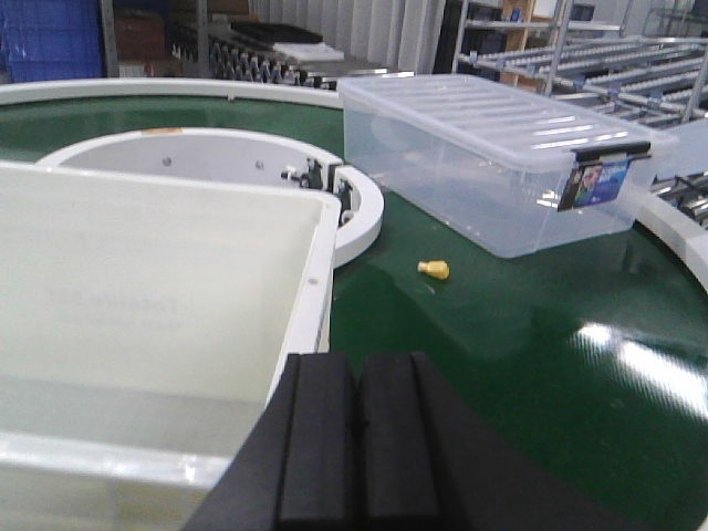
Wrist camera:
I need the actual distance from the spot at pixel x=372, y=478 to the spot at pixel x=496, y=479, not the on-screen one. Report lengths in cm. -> 1.9
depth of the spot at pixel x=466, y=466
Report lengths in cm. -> 8.3
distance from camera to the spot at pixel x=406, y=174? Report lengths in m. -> 1.037
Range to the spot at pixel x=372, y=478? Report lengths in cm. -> 8.6
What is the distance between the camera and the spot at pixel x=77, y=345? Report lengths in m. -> 0.513
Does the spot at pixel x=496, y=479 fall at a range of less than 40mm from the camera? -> No
